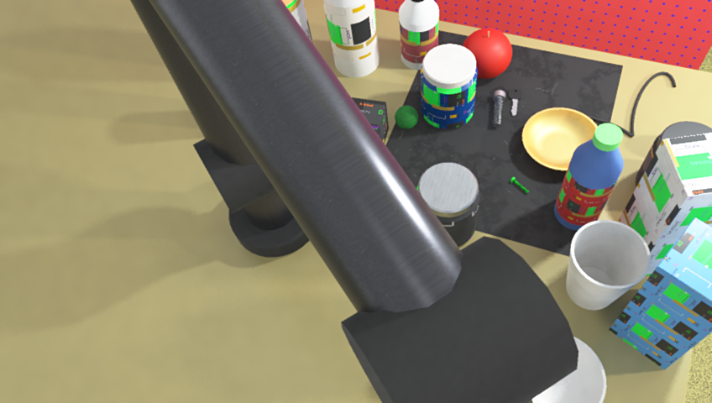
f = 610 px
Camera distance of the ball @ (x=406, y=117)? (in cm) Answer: 91.8
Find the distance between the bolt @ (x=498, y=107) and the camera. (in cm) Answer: 93.1
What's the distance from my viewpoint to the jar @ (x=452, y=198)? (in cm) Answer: 75.8
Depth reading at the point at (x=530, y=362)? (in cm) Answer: 33.3
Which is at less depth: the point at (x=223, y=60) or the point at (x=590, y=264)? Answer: point at (x=223, y=60)
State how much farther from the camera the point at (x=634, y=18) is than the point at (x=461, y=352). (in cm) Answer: 85.0
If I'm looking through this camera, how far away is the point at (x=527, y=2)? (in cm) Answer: 123.5
